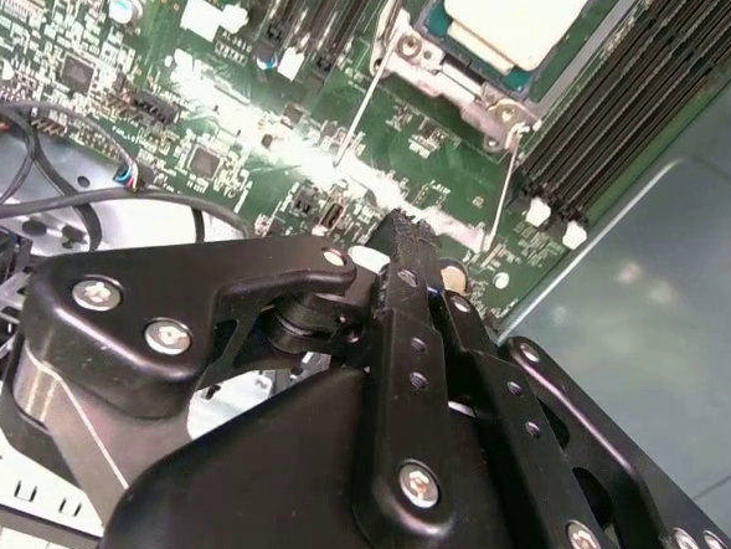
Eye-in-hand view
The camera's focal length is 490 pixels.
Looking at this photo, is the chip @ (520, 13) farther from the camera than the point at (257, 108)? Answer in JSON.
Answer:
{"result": false}
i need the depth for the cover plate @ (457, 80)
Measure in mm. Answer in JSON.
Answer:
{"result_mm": 187}
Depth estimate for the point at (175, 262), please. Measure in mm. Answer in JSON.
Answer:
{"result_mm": 85}
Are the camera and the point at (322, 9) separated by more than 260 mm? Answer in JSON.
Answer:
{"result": false}
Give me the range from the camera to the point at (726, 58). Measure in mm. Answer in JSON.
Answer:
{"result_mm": 184}
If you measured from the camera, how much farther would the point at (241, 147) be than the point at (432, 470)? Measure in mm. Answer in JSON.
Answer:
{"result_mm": 145}
